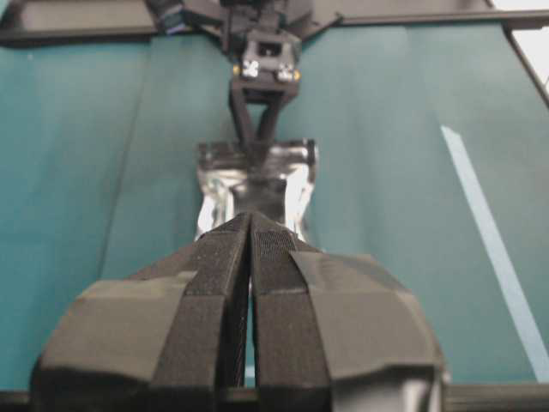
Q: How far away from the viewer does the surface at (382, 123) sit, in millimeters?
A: 573 mm.
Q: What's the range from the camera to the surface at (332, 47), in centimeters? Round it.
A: 69 cm.
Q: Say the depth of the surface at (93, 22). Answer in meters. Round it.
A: 0.76 m.
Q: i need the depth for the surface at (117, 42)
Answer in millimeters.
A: 721 mm.
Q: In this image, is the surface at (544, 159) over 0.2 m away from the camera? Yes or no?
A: Yes.
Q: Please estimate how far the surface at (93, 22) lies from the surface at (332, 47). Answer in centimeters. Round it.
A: 34 cm.
